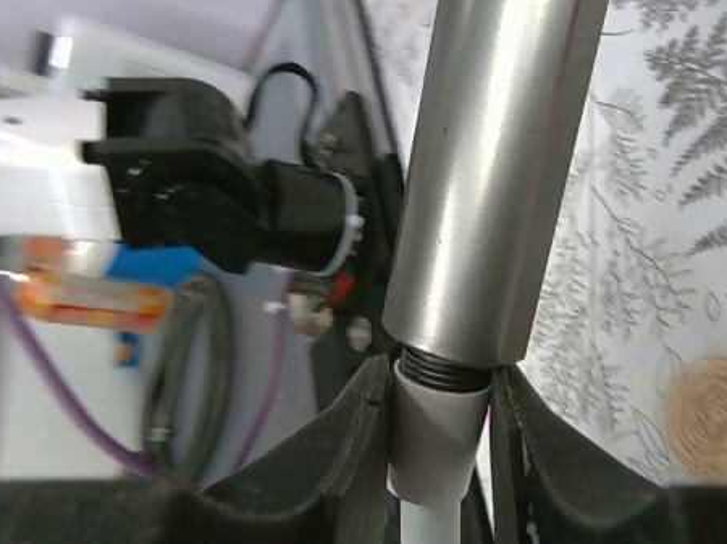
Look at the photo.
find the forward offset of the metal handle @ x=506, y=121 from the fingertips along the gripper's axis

14mm.

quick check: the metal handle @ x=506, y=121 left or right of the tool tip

Confirmed: right.

